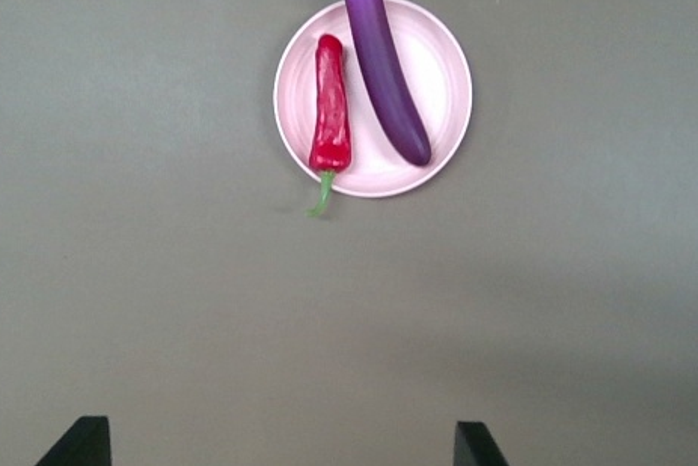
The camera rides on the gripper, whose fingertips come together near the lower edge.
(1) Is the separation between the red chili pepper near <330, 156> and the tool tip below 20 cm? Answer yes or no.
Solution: no
